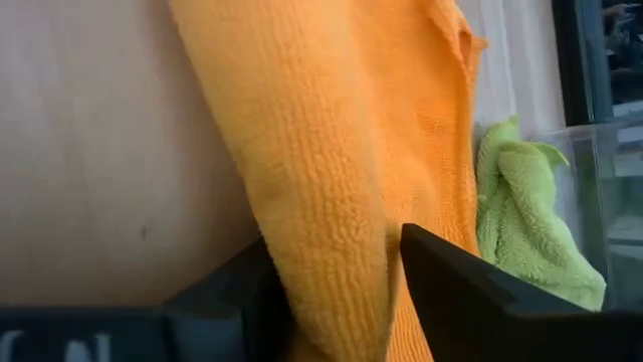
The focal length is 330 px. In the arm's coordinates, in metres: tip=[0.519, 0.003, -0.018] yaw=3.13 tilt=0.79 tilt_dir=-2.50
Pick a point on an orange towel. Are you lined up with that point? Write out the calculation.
Orange towel: pixel (332, 272)
Where the gripper would land if lowered straight down: (353, 237)
Offset right in the picture ~ -0.029 m
Offset up in the picture ~ -0.005 m
Picture right, in the arm's axes = (cos(yaw), sin(yaw)) = (cos(3.13), sin(3.13)) = (-1.000, 0.012)
Picture up, in the arm's axes = (-sin(yaw), cos(yaw)) = (-0.012, -1.000)
Move = offset right * picture right + offset up * picture up = -0.029 * (-1.000, 0.012) + (-0.005) * (-0.012, -1.000) = (0.029, 0.005) m
Goal = tip + move = (0.519, 0.003) + (0.029, 0.005) = (0.548, 0.008) m
Distance to move = sqrt(0.029**2 + 0.005**2) = 0.029 m
Lined up (within 0.02 m)? 0.029 >= 0.02, so no
